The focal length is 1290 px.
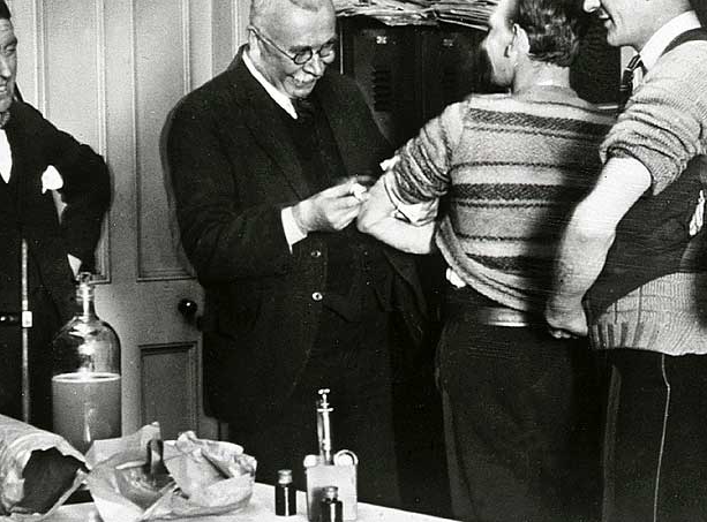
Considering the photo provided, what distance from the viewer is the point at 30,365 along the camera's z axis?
3709 mm

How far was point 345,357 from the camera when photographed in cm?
376

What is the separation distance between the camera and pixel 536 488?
10.5ft

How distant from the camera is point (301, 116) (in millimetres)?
3787

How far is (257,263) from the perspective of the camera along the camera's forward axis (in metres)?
3.76

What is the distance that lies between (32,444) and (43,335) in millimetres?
1671

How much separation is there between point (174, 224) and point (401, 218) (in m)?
0.88

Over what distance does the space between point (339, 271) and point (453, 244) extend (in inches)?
22.6

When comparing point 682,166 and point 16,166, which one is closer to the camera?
point 682,166

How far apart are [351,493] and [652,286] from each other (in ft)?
3.77

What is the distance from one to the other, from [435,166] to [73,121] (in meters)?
1.20

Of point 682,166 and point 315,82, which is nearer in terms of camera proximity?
point 682,166

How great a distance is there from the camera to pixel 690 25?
2897mm

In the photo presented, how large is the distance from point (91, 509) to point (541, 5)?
1.62 meters

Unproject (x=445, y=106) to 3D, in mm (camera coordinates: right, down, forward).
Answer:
(284, -476, 3975)

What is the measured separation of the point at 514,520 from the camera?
3.18m

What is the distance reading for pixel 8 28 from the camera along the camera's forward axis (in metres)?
3.55

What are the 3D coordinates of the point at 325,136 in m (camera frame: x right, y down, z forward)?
(-0.08, -0.37, 3.84)

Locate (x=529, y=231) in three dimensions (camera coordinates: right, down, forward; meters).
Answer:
(0.42, -0.07, 3.07)

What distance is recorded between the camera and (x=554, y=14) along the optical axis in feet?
10.0

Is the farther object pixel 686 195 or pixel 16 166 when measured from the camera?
pixel 16 166
